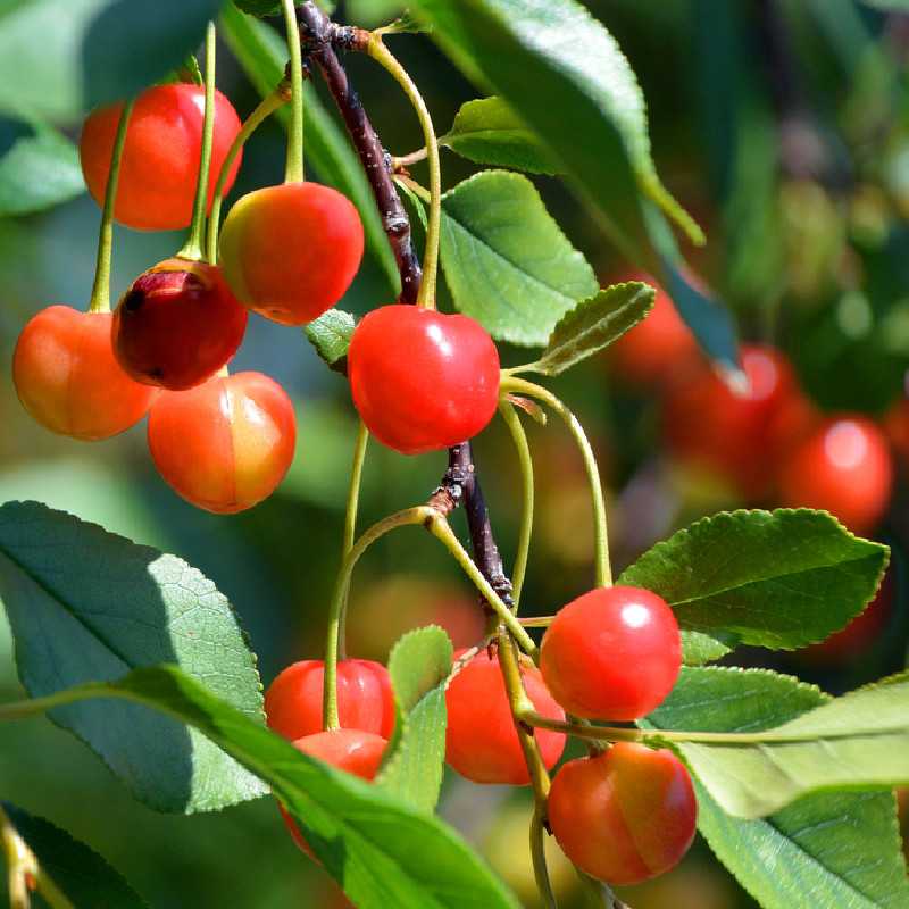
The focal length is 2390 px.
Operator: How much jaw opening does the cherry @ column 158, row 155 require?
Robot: 0.021 m.
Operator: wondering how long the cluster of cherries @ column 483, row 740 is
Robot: 0.050 m.
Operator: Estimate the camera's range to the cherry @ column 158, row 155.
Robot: 0.301 m.
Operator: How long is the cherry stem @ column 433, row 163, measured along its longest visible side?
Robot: 0.034 m.
